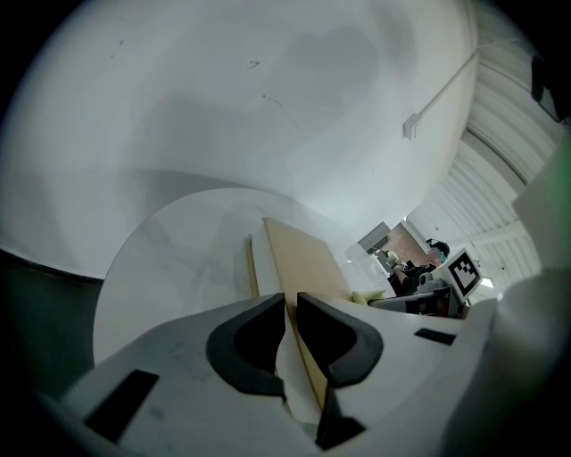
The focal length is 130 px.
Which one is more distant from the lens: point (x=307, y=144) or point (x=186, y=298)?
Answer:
point (x=307, y=144)
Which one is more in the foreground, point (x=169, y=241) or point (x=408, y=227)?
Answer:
point (x=169, y=241)
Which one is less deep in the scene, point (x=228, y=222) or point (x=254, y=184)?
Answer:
point (x=228, y=222)
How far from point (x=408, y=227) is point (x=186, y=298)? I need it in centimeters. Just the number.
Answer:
675.9
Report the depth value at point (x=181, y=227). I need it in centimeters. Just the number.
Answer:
13.4
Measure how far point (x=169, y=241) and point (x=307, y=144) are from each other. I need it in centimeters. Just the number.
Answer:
36.7
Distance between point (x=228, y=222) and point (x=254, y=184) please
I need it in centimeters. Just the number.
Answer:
20.2
